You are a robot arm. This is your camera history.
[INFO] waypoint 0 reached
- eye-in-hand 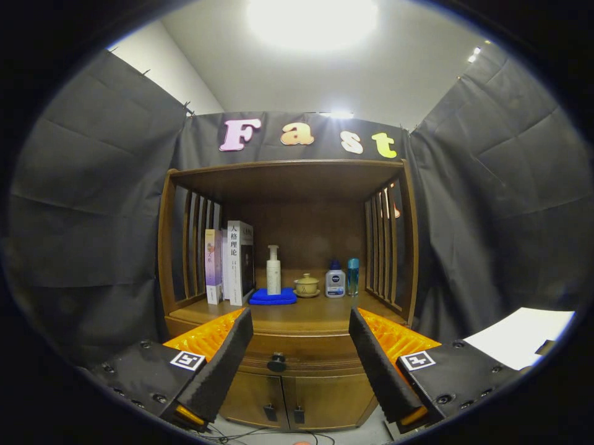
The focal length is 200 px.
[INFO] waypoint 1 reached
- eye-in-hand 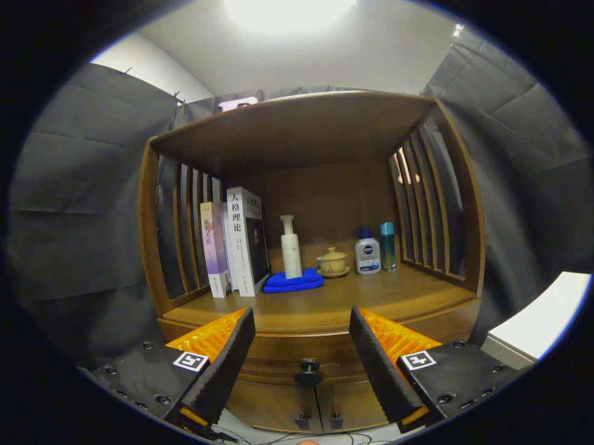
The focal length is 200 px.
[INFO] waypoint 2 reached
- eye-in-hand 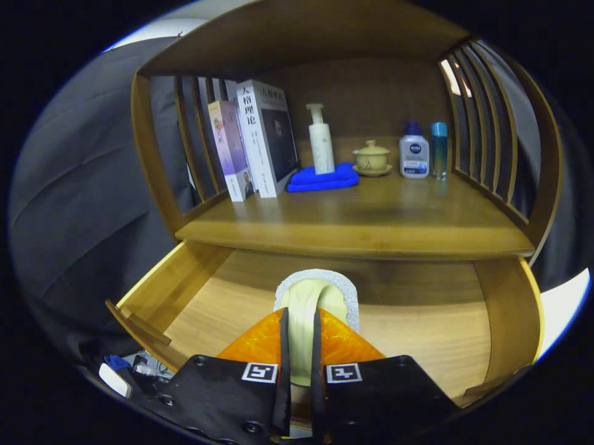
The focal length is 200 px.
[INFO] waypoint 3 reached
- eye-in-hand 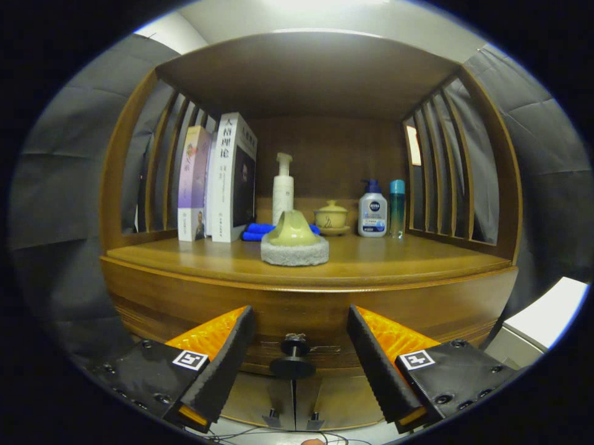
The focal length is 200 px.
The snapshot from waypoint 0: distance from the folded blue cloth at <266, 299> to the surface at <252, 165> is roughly 0.404 m
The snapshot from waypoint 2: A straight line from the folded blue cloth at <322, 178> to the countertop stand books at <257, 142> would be 0.143 m long.
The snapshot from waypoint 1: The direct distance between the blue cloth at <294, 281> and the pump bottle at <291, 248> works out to 0.097 m.
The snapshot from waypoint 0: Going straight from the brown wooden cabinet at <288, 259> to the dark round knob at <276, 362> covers 0.434 m.
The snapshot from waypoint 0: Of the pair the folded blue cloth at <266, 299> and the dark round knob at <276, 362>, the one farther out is the folded blue cloth.
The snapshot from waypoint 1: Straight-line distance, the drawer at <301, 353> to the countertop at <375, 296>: 0.176 m.
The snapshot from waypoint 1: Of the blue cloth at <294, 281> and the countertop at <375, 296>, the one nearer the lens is the countertop.
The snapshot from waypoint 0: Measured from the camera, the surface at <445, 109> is 0.935 m away.
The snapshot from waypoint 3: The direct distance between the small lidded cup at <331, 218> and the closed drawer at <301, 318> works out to 0.285 m.
